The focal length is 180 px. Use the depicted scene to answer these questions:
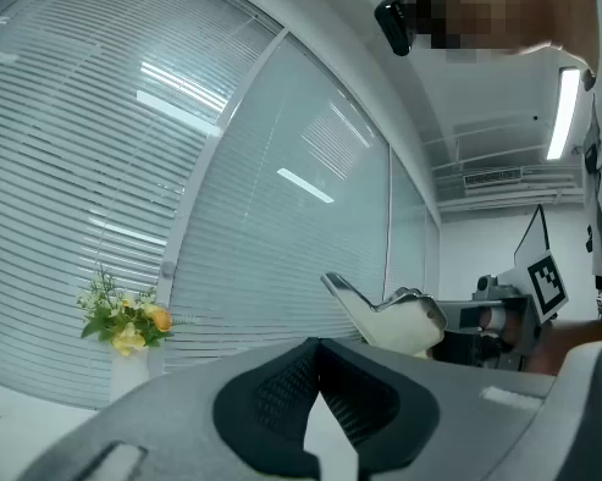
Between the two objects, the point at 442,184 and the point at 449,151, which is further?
the point at 442,184

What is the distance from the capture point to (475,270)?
2191 millimetres

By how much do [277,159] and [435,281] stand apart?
2.733 meters

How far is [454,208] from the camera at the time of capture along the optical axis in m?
2.480

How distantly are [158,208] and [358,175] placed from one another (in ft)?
3.049

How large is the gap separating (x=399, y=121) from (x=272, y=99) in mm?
1716

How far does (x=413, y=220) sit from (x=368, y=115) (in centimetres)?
103.7

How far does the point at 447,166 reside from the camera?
7.895ft

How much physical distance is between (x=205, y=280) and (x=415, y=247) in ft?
5.833

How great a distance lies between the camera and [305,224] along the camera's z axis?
69.4 centimetres

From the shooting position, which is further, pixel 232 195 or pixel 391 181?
pixel 391 181

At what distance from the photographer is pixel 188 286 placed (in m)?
0.418

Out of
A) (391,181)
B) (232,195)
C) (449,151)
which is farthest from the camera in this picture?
(449,151)

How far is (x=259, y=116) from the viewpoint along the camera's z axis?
58.9cm

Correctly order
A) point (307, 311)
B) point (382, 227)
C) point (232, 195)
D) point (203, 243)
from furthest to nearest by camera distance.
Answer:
1. point (382, 227)
2. point (307, 311)
3. point (232, 195)
4. point (203, 243)

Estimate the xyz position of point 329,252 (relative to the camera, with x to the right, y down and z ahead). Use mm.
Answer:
(118, 48, 765)

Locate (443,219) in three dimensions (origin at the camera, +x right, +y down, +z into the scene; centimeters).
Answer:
(256.7, -42.2, 279.0)

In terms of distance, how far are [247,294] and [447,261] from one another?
326.6cm

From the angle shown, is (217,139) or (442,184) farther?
(442,184)

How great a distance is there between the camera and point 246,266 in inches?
20.70

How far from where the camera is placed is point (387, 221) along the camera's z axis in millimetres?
1180

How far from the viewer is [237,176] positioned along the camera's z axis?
529mm

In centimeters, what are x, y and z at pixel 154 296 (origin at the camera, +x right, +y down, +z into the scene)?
(-33.4, 12.0, 35.0)
